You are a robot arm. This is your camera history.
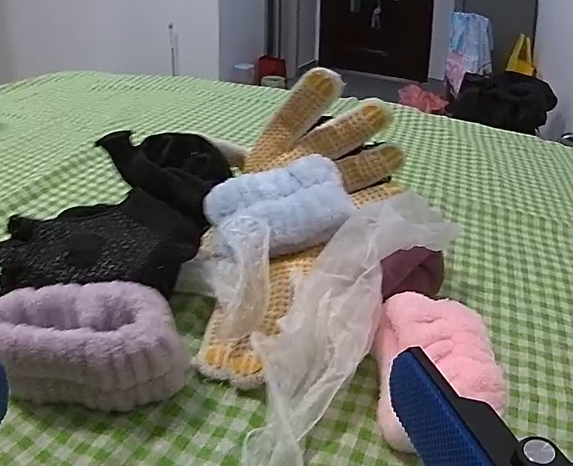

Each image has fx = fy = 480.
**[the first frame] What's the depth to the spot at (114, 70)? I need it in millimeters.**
Roughly 3119 millimeters.

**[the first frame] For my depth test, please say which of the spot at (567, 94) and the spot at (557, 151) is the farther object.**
The spot at (567, 94) is deeper.

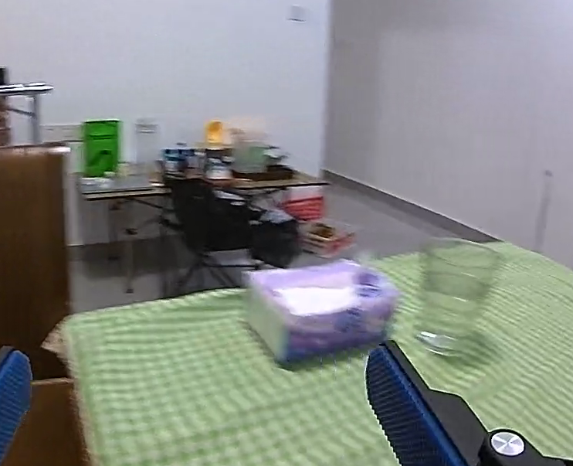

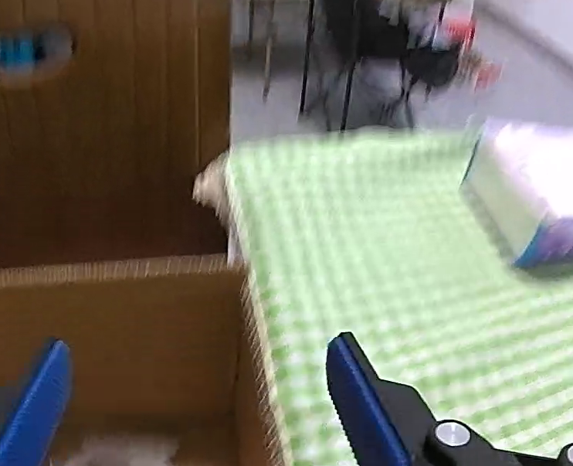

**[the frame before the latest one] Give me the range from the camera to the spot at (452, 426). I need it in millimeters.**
Looks like 86 millimeters.

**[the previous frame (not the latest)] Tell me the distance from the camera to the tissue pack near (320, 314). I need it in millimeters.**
Depth: 433 millimeters.

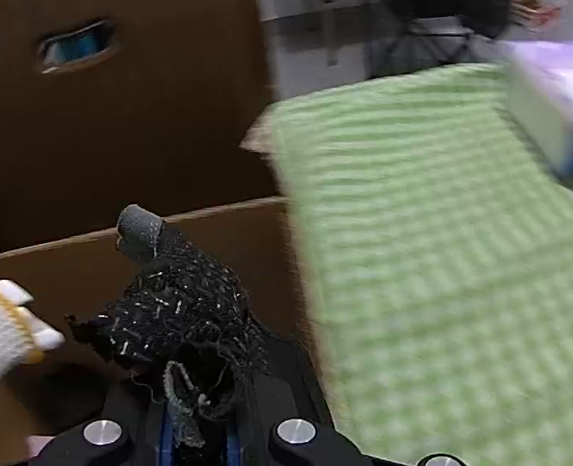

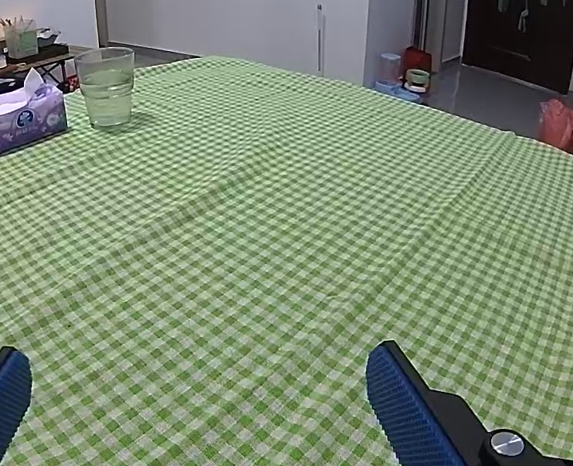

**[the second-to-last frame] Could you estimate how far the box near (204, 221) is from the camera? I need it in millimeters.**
Somewhere near 307 millimeters.

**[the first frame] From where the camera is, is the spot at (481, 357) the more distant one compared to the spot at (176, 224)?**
No.

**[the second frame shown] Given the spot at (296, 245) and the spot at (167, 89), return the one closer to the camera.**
The spot at (296, 245), by the look of it.

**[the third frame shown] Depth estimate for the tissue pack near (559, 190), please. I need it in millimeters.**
Estimated at 286 millimeters.

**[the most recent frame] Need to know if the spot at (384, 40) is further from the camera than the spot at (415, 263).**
Yes.

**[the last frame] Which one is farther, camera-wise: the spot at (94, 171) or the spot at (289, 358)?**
The spot at (94, 171) sits farther back.

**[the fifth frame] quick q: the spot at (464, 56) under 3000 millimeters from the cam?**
No.

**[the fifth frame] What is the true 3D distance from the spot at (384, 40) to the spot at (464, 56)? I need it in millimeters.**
1912 millimeters or so.

